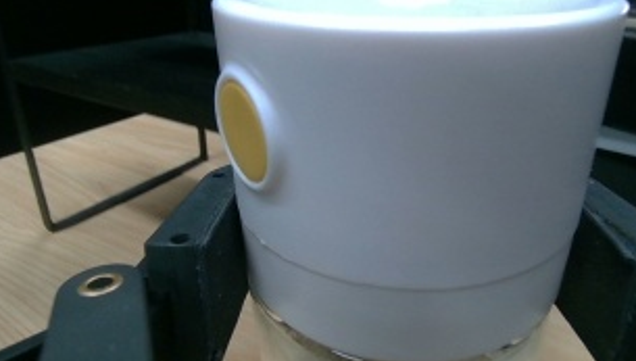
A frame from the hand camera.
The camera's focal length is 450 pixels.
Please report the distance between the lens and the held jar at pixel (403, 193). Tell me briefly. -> 5.7 cm.
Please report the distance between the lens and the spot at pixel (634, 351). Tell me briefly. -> 6.8 cm.
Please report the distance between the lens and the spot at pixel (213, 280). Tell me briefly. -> 7.4 cm.
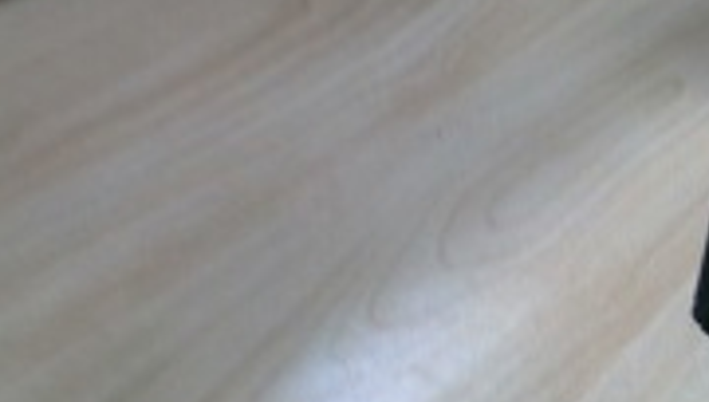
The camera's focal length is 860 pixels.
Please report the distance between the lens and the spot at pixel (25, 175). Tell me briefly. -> 20.2 cm.
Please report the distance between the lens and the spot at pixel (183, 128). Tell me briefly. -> 22.1 cm.
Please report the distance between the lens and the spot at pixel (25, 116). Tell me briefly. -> 21.8 cm.
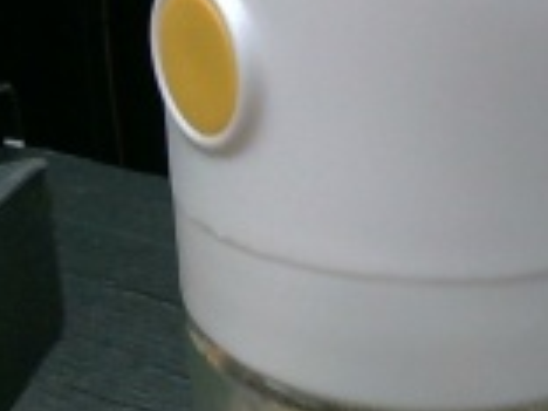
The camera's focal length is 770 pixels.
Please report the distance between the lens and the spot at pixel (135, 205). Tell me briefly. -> 31.7 cm.
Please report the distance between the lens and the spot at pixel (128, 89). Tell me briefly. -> 130.8 cm.
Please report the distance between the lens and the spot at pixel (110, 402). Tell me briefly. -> 20.6 cm.
